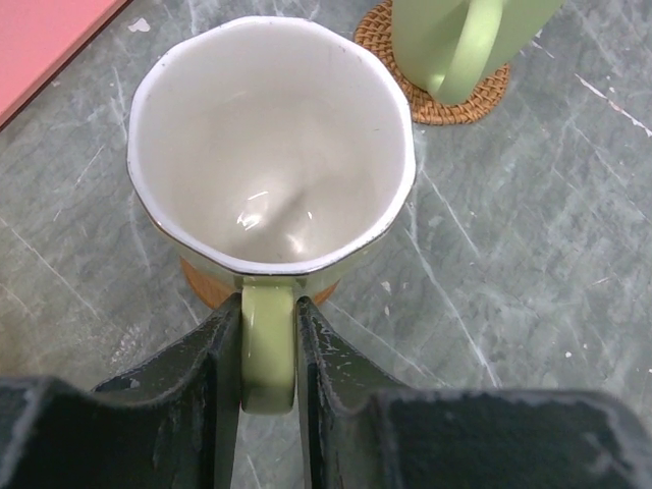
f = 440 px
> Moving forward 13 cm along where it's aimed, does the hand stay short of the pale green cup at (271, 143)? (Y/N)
N
